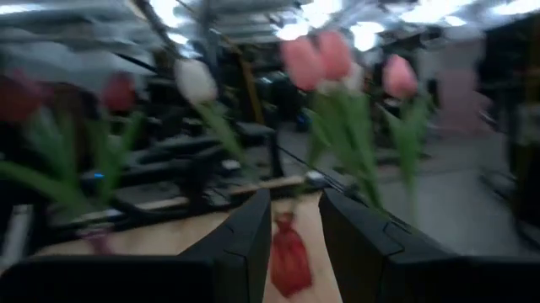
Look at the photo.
Judging by eye, the red vase at (289, 252) is 38.7 cm from the camera.
